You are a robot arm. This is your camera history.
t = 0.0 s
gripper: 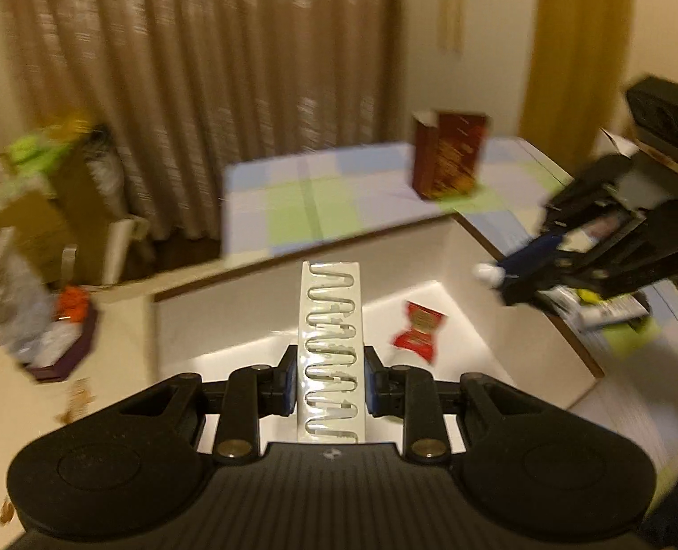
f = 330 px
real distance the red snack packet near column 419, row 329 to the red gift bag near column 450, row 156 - 11.8 in
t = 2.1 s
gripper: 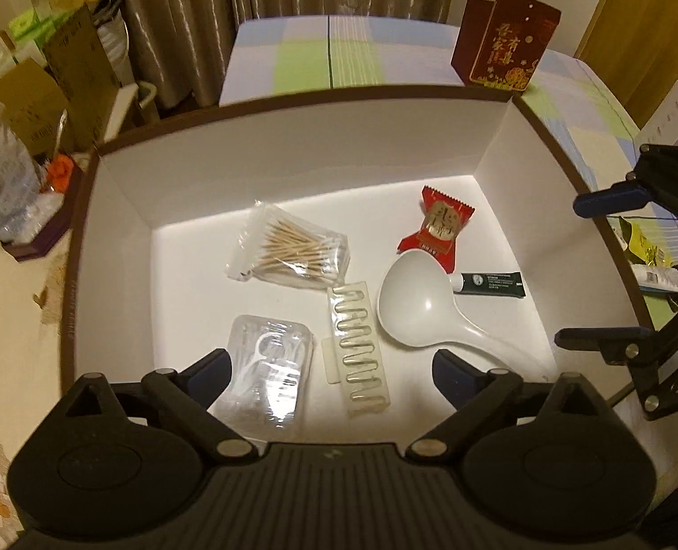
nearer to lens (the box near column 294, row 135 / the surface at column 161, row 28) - The box near column 294, row 135
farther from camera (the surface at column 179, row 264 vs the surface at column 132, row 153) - The surface at column 179, row 264
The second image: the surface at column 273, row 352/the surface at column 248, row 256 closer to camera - The surface at column 273, row 352
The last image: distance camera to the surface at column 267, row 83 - 14.3 in
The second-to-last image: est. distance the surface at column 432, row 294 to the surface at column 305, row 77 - 50.1 in
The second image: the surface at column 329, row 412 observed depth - 8.8 in
